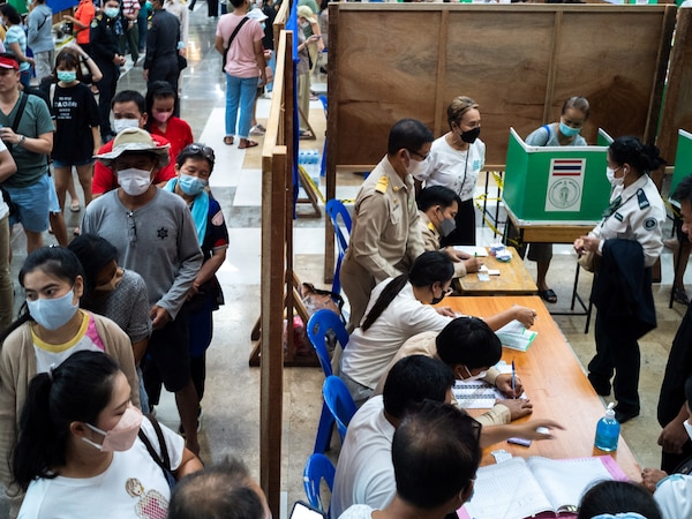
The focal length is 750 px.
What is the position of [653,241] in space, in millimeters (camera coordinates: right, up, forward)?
(1689, 99, 4283)

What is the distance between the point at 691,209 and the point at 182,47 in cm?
701

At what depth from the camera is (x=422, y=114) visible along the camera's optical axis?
6.27m

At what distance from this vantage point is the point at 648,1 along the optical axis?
40.6 feet

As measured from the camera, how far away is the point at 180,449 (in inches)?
91.6

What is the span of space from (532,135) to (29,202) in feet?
11.8

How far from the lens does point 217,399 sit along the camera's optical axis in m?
4.46

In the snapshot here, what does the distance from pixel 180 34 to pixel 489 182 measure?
163 inches

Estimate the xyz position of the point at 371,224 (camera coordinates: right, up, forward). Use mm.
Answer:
(137, 189, 4065)

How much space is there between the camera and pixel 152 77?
850cm

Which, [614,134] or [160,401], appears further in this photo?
[614,134]

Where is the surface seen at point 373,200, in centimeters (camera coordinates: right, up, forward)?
(14, 32, 405)

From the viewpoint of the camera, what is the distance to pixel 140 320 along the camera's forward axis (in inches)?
118

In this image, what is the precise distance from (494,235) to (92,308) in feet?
15.0

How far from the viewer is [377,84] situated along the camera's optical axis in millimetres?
6083

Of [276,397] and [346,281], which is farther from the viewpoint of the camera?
[346,281]

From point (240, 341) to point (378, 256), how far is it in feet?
4.82

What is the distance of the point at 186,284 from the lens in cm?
346

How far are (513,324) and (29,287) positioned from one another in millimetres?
2394

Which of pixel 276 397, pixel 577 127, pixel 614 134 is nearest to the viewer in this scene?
pixel 276 397

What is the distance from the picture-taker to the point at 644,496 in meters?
2.01

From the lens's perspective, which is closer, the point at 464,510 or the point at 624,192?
the point at 464,510

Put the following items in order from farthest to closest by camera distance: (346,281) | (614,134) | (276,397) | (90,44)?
1. (90,44)
2. (614,134)
3. (346,281)
4. (276,397)
